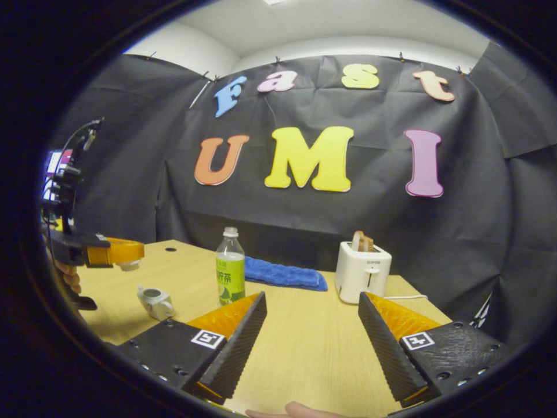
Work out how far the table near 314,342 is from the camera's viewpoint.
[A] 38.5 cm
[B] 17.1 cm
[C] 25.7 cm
[C] 25.7 cm
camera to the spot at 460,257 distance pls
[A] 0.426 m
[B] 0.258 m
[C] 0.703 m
[A] 0.426 m
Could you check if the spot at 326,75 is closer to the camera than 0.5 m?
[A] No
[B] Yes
[A] No
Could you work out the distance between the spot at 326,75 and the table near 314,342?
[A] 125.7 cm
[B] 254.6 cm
[A] 125.7 cm
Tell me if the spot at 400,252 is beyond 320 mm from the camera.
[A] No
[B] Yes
[B] Yes
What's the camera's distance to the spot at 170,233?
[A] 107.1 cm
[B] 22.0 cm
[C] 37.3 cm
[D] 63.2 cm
[A] 107.1 cm
